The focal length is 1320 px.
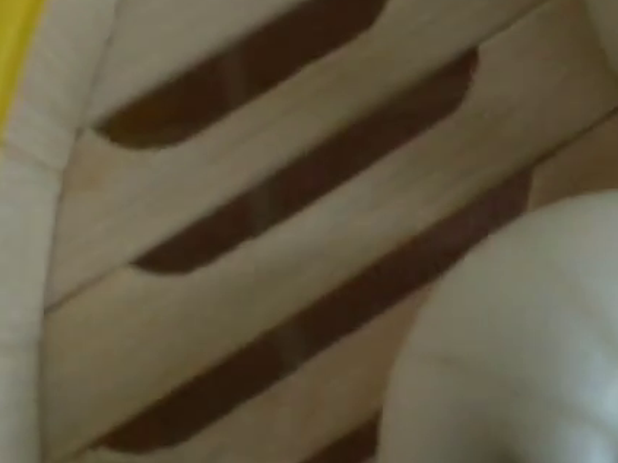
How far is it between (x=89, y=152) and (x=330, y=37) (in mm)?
26

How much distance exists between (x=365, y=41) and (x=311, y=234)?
2.1cm

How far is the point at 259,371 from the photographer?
0.14 metres

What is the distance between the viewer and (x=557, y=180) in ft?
0.45

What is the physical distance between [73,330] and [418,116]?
40 mm

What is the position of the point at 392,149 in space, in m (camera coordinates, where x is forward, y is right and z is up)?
(0.136, 0.008, 0.008)

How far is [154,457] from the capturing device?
0.438 feet

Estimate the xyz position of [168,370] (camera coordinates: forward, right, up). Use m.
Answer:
(0.134, -0.014, -0.014)

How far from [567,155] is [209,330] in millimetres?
41

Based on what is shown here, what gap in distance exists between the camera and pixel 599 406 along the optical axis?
103 mm

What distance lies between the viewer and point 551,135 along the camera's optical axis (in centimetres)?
13.6

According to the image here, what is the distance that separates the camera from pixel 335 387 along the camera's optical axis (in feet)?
0.44

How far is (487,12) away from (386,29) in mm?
11

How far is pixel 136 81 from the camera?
0.14 m

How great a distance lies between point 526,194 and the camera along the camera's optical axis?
0.445 feet

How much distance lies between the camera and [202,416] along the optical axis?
134mm

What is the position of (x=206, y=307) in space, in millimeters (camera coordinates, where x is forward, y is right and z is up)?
(134, -10, -8)
